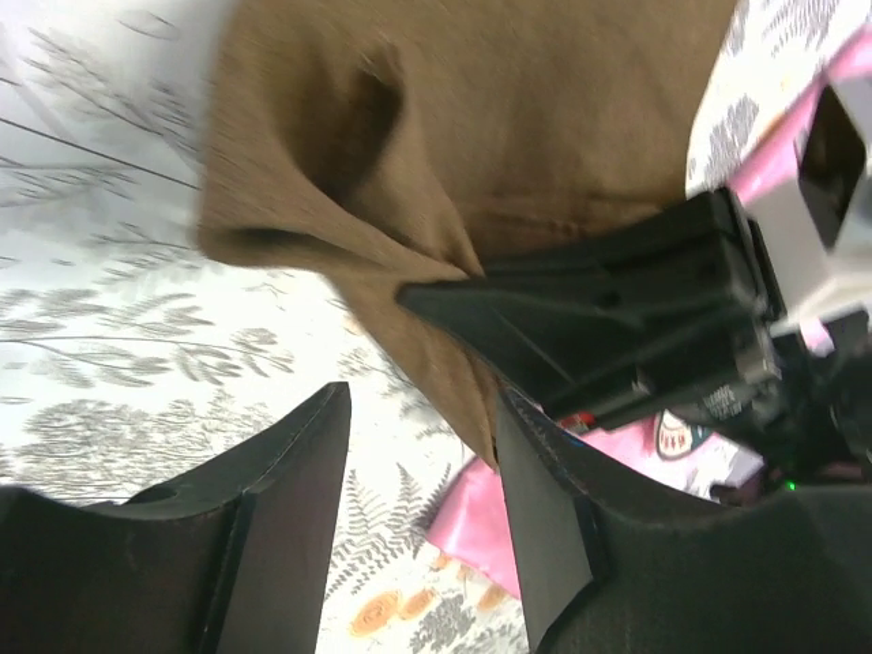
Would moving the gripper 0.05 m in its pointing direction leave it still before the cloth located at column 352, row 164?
Yes.
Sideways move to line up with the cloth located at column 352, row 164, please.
2.3 cm left.
